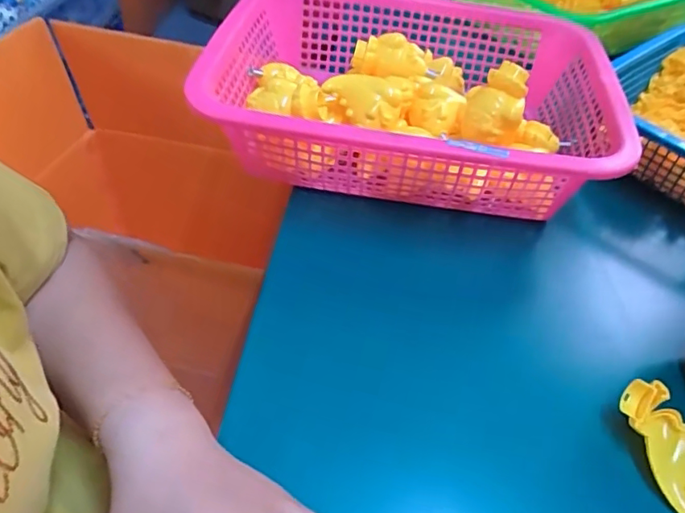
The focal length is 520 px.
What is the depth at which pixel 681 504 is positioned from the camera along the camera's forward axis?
11.44 inches

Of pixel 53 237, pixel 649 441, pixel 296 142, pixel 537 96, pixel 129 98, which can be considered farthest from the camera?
pixel 129 98

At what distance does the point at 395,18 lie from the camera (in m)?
0.555

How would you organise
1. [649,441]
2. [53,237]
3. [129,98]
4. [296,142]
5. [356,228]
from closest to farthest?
1. [649,441]
2. [53,237]
3. [296,142]
4. [356,228]
5. [129,98]

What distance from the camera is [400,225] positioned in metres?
0.468

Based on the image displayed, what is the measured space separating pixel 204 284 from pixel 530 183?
0.312 metres

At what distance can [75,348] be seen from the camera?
311mm

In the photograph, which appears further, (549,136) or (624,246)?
(624,246)

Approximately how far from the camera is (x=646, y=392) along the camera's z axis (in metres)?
0.311

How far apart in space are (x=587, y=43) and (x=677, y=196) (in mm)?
172

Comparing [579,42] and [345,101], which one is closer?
[345,101]

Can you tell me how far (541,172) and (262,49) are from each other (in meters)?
0.320

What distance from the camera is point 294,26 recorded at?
1.835ft

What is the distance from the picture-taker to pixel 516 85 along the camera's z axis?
1.307 ft

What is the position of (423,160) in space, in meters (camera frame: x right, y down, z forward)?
(0.062, -0.073, 0.392)

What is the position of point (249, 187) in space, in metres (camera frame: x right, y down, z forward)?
(-0.150, -0.113, 0.851)

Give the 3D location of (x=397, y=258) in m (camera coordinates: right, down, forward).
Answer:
(0.053, 0.001, 0.492)

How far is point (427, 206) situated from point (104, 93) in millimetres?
645

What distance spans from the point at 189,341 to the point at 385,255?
0.706 feet

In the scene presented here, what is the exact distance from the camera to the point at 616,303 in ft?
1.633

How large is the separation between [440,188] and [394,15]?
245 millimetres

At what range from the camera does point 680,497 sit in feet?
0.960
